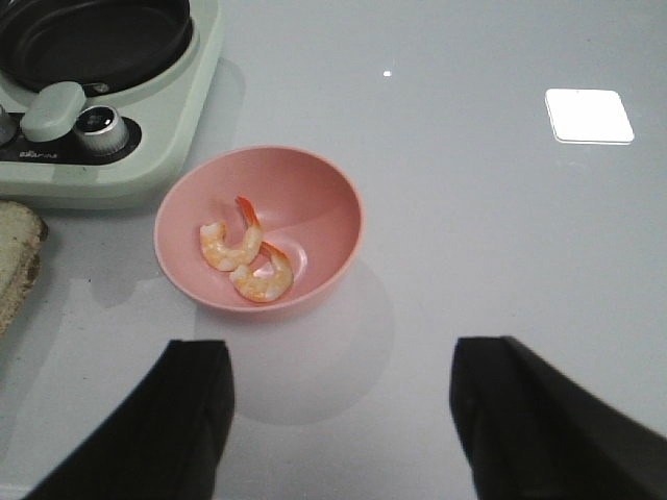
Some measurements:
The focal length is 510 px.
farther from camera (the surface at (281, 402) vs the pink bowl at (262, 233)): the pink bowl at (262, 233)
distant one of the surface at (114, 479), the surface at (444, 141): the surface at (444, 141)
